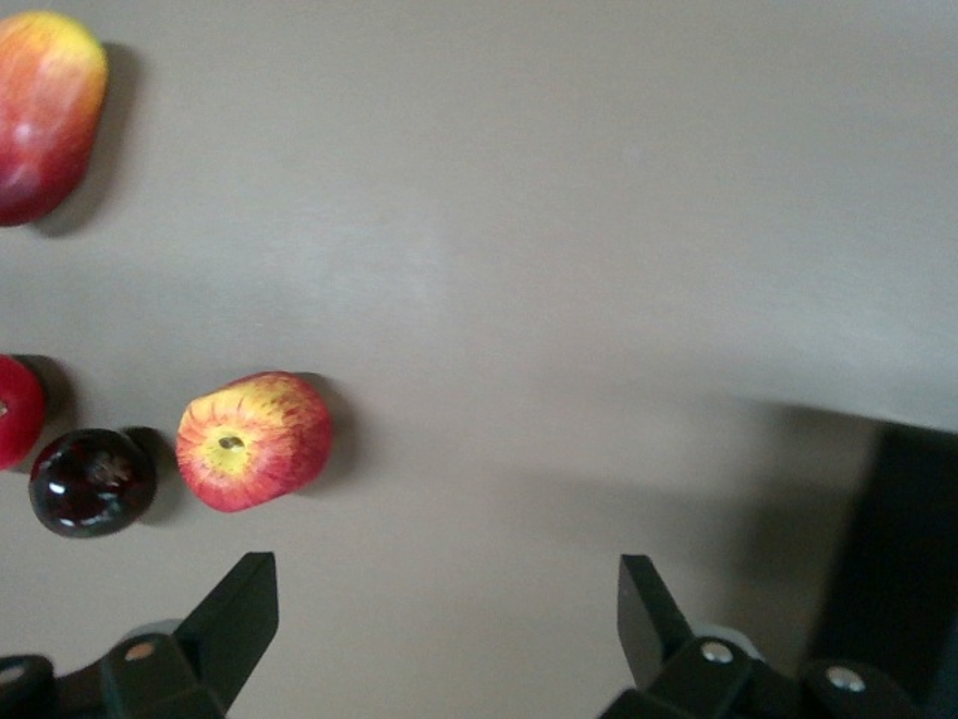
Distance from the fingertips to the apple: 6.1 in.
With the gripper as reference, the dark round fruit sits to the left.
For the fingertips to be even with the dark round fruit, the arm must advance 5.6 in.
